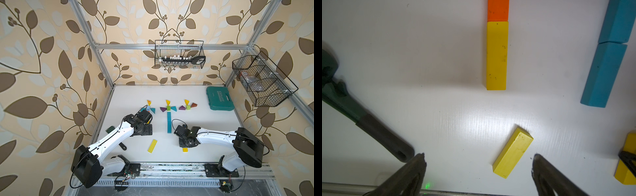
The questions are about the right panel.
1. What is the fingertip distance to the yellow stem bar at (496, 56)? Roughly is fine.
about 13 cm
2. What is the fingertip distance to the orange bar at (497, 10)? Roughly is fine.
about 17 cm
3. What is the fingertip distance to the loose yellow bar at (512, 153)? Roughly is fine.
about 12 cm
